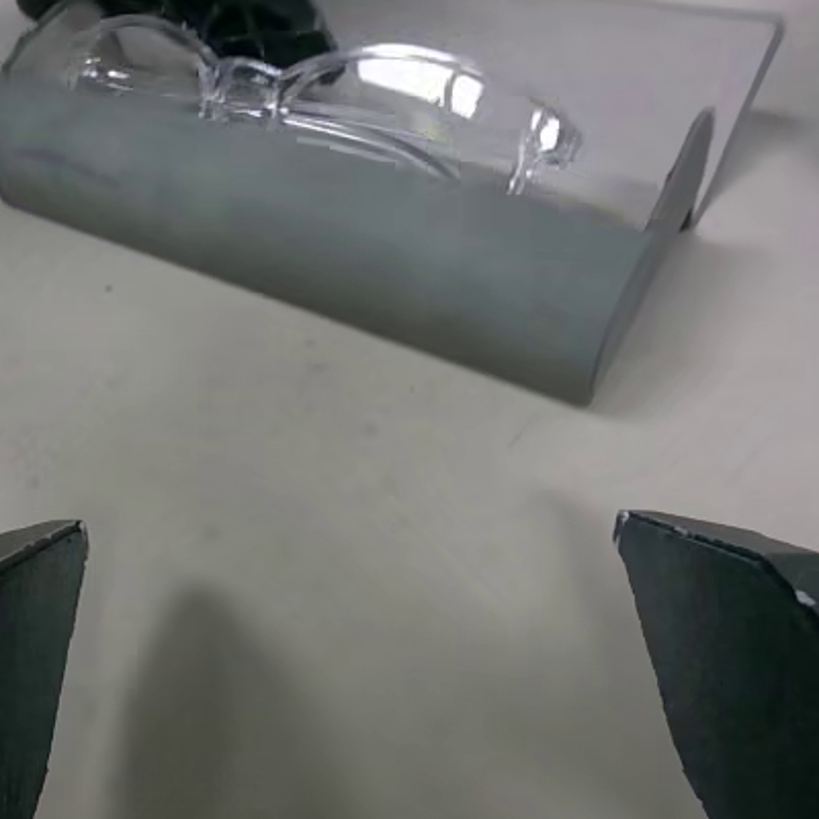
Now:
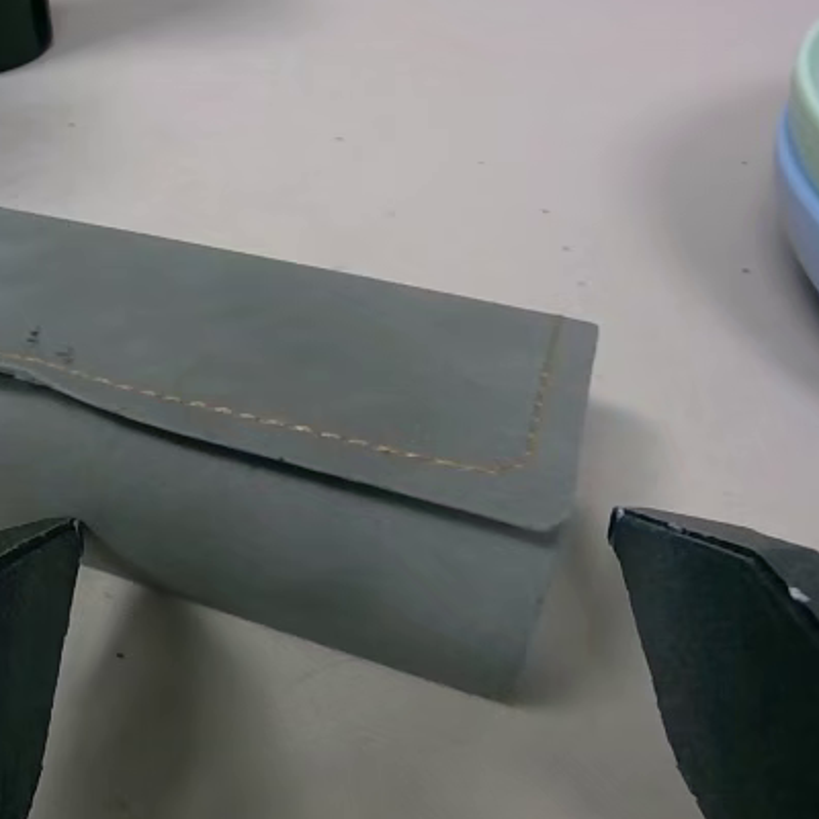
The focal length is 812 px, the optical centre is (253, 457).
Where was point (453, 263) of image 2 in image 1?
hidden
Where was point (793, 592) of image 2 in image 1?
on the gripper
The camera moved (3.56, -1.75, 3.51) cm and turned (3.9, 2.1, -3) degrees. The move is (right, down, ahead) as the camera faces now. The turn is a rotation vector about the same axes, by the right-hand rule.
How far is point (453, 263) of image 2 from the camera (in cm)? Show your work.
Same point in image 1: hidden, so can't triangulate
Depth ≈ 17.2 cm
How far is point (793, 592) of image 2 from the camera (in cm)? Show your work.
Same point in image 1: it moves with the camera, so can't triangulate
Depth ≈ 6.9 cm
